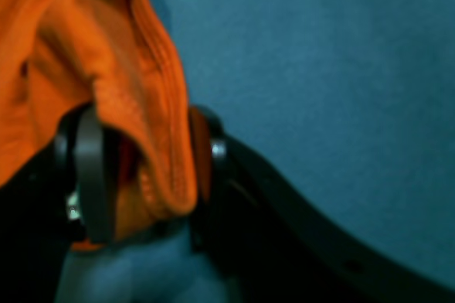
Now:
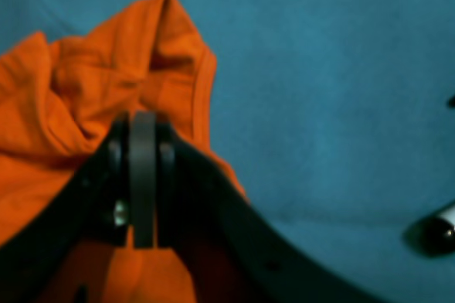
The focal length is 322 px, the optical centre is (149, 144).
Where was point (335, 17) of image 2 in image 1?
out of view
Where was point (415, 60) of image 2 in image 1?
out of view
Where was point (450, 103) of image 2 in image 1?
out of view
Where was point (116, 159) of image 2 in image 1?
on the gripper
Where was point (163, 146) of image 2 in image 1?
on the gripper
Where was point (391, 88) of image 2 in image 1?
out of view
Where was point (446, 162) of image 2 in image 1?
out of view
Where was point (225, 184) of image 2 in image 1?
on the gripper
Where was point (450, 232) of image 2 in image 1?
out of view
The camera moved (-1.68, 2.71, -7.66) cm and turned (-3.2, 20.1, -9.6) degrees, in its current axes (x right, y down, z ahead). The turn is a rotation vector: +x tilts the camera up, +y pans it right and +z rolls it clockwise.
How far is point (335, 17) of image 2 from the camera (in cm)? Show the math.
Same point in image 1: out of view, so can't triangulate
Depth ~ 16.8 cm
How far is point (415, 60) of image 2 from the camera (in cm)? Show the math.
Same point in image 1: out of view, so can't triangulate
Depth ~ 15.6 cm
